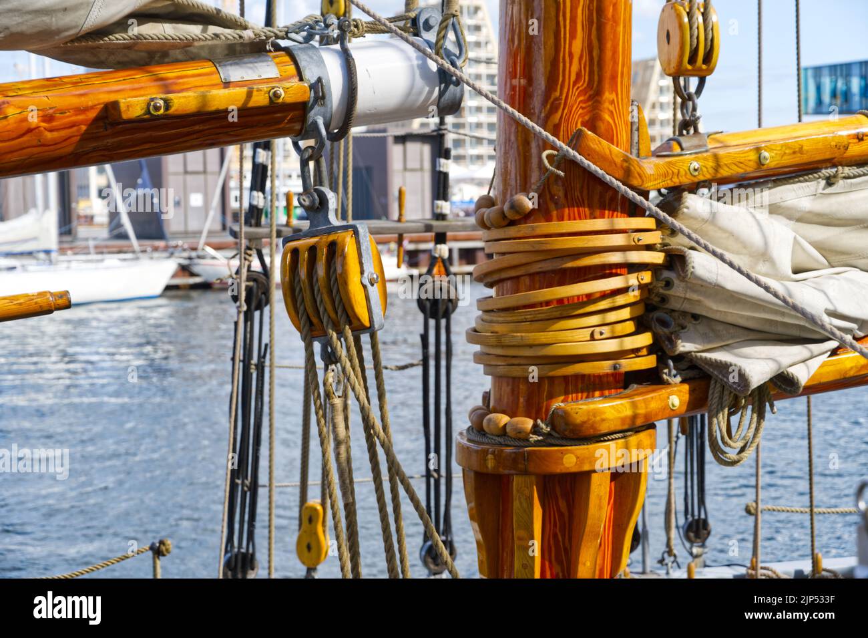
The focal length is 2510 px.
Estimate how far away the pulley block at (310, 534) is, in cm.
665.8
